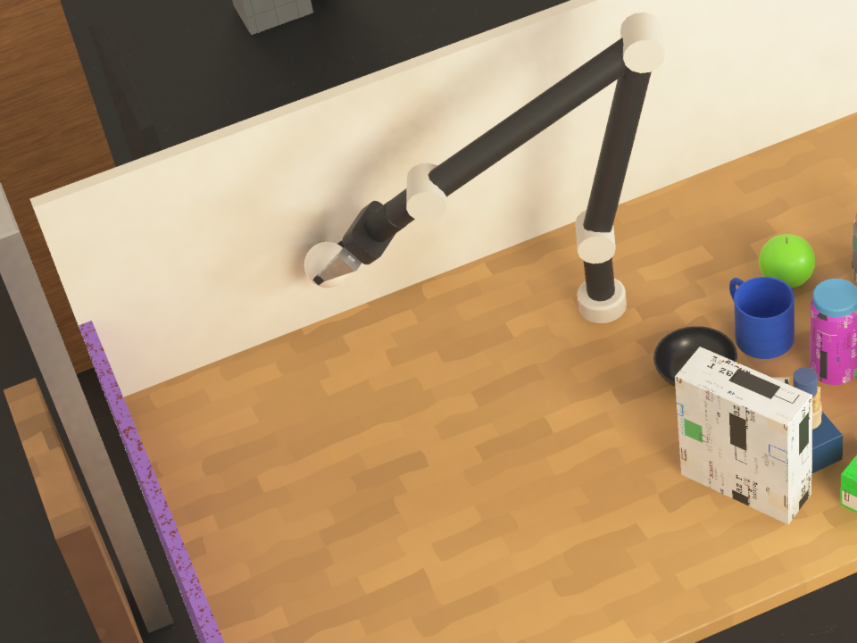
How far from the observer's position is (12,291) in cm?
302.8

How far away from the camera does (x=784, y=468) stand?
250.2cm

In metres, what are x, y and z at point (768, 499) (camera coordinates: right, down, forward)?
(0.445, 0.234, 2.572)

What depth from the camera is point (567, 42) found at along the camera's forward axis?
9.163 ft

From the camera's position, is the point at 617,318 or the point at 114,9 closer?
the point at 617,318

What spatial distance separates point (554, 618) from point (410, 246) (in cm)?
66.6

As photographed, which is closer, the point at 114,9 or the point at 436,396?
the point at 436,396

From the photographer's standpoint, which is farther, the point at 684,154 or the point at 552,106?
the point at 684,154

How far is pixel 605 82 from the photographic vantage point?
8.371 ft

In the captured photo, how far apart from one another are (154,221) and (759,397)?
86.4 centimetres

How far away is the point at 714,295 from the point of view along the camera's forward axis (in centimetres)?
288.6

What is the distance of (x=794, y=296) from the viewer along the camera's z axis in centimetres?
275.2

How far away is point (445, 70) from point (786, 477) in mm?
738

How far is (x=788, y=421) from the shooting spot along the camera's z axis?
2.44m

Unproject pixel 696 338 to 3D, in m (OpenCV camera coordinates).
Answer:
(0.384, 0.024, 2.807)

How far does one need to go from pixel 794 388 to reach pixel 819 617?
114.5 cm

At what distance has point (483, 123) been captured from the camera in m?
2.83
